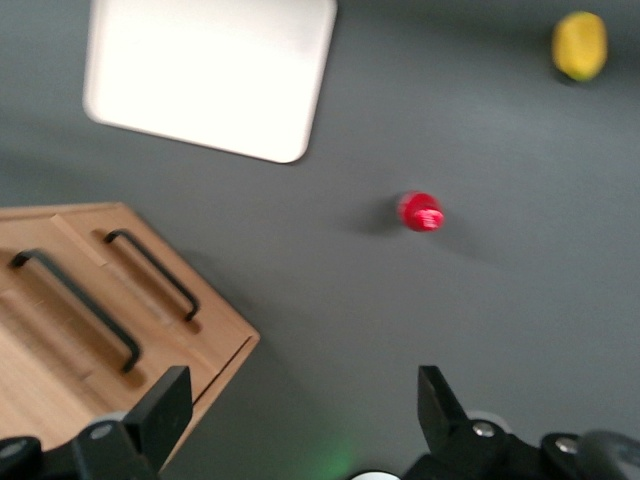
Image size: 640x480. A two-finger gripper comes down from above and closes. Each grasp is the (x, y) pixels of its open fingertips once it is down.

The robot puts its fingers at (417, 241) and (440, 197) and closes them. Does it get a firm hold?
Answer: Yes

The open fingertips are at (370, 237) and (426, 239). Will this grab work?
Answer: No

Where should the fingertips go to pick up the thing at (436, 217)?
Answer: [[392, 217], [453, 210]]

